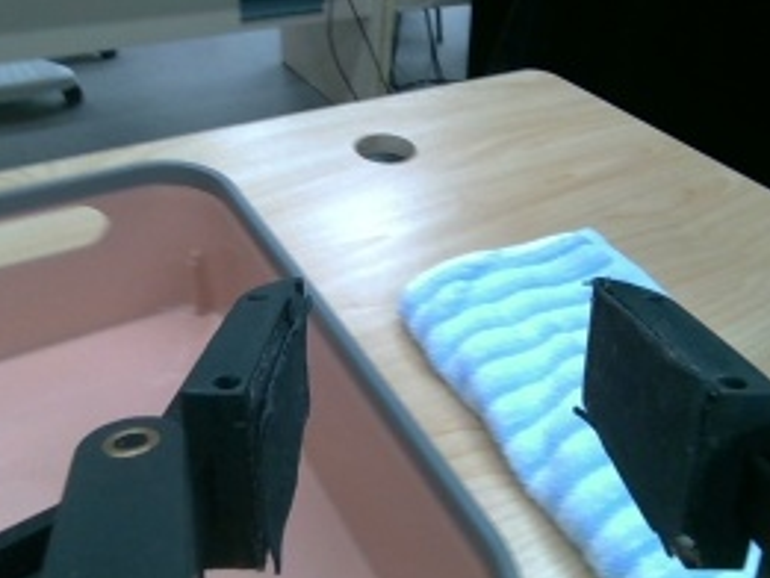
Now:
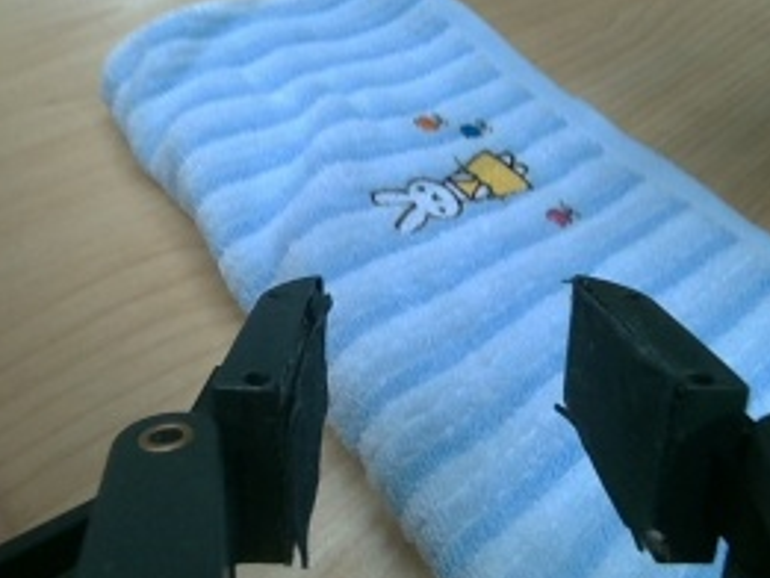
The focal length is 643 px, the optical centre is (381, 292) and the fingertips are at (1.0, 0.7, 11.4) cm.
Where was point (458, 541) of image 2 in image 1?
out of view
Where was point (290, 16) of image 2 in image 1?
[522, 265]
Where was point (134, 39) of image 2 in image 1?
[427, 277]
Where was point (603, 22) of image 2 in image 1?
[735, 284]
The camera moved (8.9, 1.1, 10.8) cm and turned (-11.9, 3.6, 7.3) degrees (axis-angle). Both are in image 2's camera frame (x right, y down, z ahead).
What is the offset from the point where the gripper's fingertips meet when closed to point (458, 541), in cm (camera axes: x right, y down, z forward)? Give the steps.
Same point in image 1: out of view, so can't triangulate
Depth ~ 14.3 cm
Right of the camera = (x - centre x) * depth / focal length = (458 - 381) * 14.3 / 643 = 1.7 cm
Down from the camera = (y - centre y) * depth / focal length = (541 - 292) * 14.3 / 643 = 5.5 cm
From the fingertips = (right, down, depth) - fingertips = (1.7, 5.5, 14.3) - (1.0, 0.7, 11.4) = (0.7, 4.8, 2.9) cm
Would closing now pinch that exact spot? no
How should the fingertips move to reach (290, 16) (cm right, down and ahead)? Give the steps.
Same point in image 1: (522, 265)
Lens distortion: small
Without the rotation = (522, 265) rotated by (11.9, -3.6, -7.3) degrees = (471, 114)
Disparity in x = 471 - 290 = 181 px
Pixels from centre = 471 - 381 = 90 px
Depth = (focal length * move right - pixels from centre * move ahead) / disparity = (643 * 8.9 - 90 * 10.8) / 181 = (5722.7 - 972) / 181 = 4750.7 / 181 = 26.2 cm
Right of the camera = (x - centre x) * depth / focal length = (290 - 381) * 26.2 / 643 = -3.7 cm
Down from the camera = (y - centre y) * depth / focal length = (16 - 292) * 26.2 / 643 = -11.2 cm
From the fingertips = (right, down, depth) - fingertips = (-3.7, -11.2, 26.2) - (1.0, 0.7, 11.4) = (-4.7, -11.9, 14.8) cm
Would closing now pinch that exact spot? no
